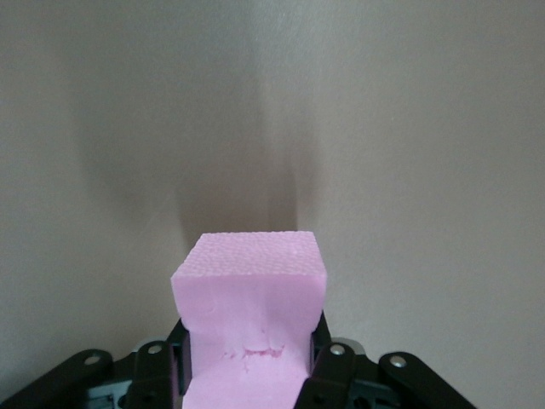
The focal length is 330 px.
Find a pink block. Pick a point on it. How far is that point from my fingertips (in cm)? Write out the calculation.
Where the fingertips would meet: at (254, 333), depth ≈ 16.4 cm
Pink block: at (249, 290), depth ≈ 12.0 cm
Forward = object depth - fingertip depth = 12.0 - 16.4 = -4.4 cm
Right of the fingertips ≈ 0.1 cm
Down from the fingertips ≈ -3.2 cm
Distance = sqrt(forward^2 + right^2 + down^2) = sqrt((-4.4)^2 + 0.1^2 + (-3.2)^2) = 5.4 cm
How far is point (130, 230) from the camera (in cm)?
20.9
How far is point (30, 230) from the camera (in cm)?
20.7
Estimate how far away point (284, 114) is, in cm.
20.0
